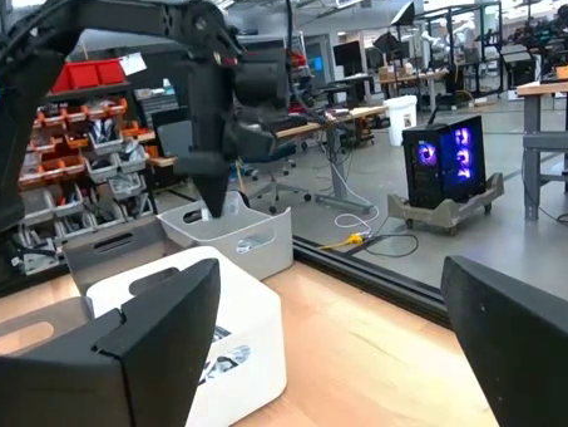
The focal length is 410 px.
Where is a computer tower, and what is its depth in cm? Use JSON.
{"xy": [445, 167], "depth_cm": 249.3}
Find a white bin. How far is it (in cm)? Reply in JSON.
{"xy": [401, 106], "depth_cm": 396.0}
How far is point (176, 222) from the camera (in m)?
0.655
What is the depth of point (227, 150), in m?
0.527
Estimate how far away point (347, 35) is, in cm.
461.5
